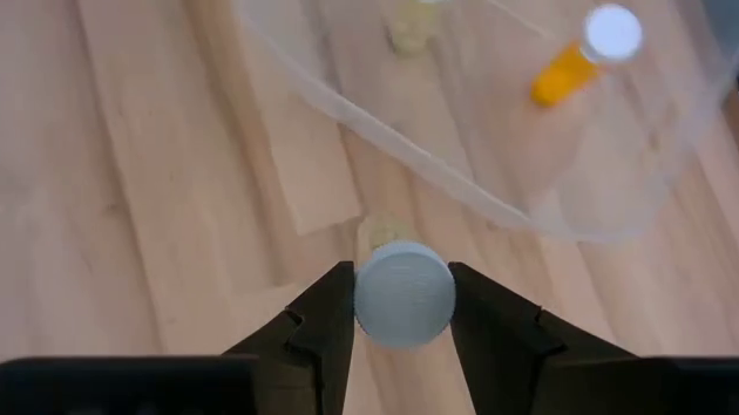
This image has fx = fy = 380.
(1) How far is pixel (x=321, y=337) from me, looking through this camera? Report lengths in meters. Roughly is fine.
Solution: About 0.06 m.
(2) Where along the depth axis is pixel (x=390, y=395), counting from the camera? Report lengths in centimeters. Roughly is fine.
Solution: About 22 cm.
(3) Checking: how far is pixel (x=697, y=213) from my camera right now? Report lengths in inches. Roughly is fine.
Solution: Maybe 9 in.
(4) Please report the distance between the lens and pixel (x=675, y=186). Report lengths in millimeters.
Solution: Estimated at 233 mm.
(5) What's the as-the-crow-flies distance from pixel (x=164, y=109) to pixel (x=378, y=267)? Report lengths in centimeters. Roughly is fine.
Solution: About 21 cm, straight-line.
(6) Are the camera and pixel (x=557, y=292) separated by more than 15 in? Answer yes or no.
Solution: No.
